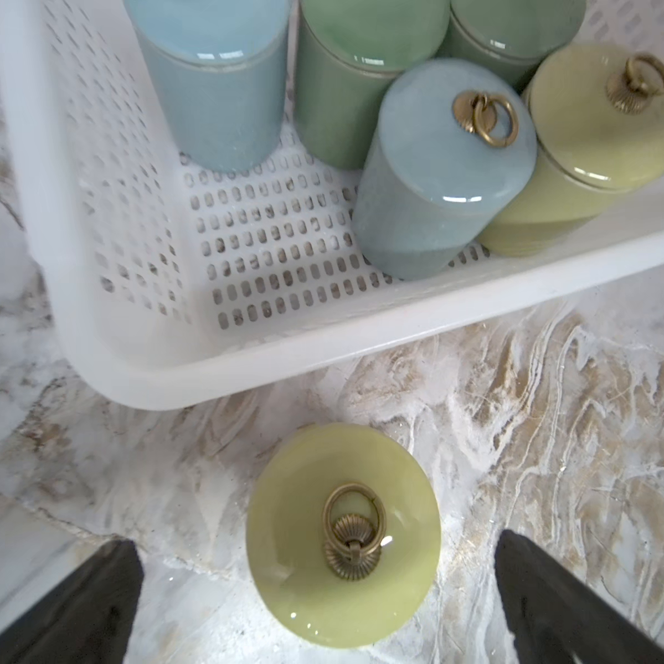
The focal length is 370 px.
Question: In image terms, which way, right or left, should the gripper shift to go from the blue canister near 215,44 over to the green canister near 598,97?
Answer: right

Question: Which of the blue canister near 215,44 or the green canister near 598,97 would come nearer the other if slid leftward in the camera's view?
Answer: the green canister

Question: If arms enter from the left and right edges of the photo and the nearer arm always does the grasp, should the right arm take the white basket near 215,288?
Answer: no

